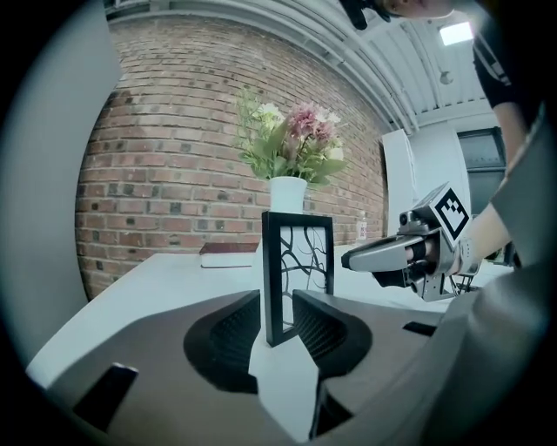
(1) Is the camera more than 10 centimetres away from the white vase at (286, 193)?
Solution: yes
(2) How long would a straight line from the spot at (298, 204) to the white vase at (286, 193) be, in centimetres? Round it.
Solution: roughly 2 centimetres
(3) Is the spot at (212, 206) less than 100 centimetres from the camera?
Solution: yes
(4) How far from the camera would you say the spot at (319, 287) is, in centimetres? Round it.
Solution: Somewhere near 17 centimetres.
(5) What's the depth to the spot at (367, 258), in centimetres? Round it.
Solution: 14 centimetres or so.
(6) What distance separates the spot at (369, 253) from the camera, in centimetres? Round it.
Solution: It's about 14 centimetres away.
